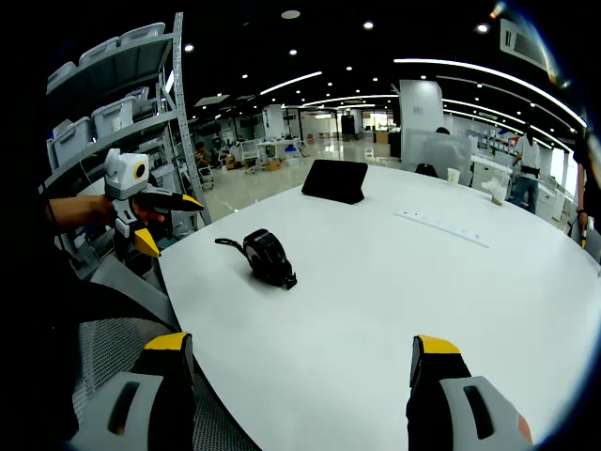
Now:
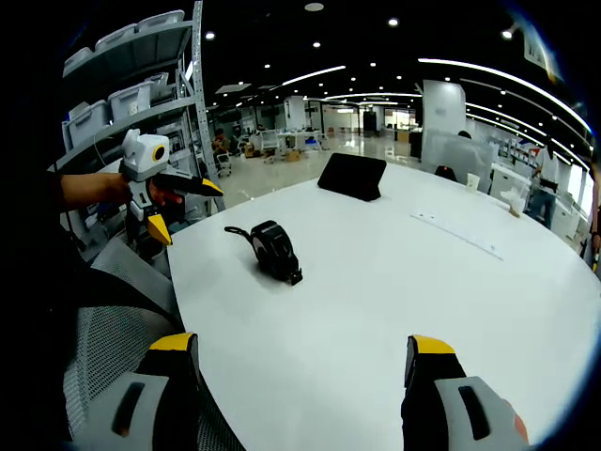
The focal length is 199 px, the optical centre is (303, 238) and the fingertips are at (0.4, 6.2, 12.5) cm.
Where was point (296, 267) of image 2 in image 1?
[290, 272]
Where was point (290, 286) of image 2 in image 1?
[286, 290]
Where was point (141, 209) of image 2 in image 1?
[127, 225]
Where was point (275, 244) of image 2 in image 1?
[269, 251]
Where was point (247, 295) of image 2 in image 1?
[243, 303]
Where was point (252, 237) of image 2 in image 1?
[244, 246]
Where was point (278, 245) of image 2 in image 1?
[271, 252]
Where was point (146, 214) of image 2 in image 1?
[133, 229]
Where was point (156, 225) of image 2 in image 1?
[143, 238]
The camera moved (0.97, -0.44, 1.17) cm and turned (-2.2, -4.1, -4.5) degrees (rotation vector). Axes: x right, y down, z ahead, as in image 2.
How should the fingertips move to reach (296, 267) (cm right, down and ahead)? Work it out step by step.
Match in image 1: (290, 272)
Lens distortion: small
Corrected for the turn = (290, 272) rotated by (2.2, 4.1, 4.5) degrees = (302, 264)
Disparity in x = 302 - 296 = 6 px, too small to triangulate
Depth ≈ 32.8 cm
Right of the camera = (x - centre x) × depth / focal length = (296 - 303) × 32.8 / 199 = -1.2 cm
Down from the camera = (y - centre y) × depth / focal length = (267 - 238) × 32.8 / 199 = 4.8 cm
Offset = (right, down, depth) - fingertips = (-1.2, 4.8, 32.8) - (0.4, 6.2, 12.5) = (-1.6, -1.4, 20.3) cm
Would the fingertips close on that exact spot? no
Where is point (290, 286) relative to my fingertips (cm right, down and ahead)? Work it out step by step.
Match in image 1: (286, 290)
Lens distortion: small
Corrected for the turn = (286, 290) rotated by (2.2, 4.1, 4.5) degrees = (297, 281)
Disparity in x = 297 - 290 = 7 px, too small to triangulate
Depth ≈ 32.3 cm
Right of the camera = (x - centre x) × depth / focal length = (290 - 303) × 32.3 / 199 = -2.1 cm
Down from the camera = (y - centre y) × depth / focal length = (286 - 238) × 32.3 / 199 = 7.8 cm
Offset = (right, down, depth) - fingertips = (-2.1, 7.8, 32.3) - (0.4, 6.2, 12.5) = (-2.5, 1.6, 19.8) cm
Would the fingertips close on that exact spot? no
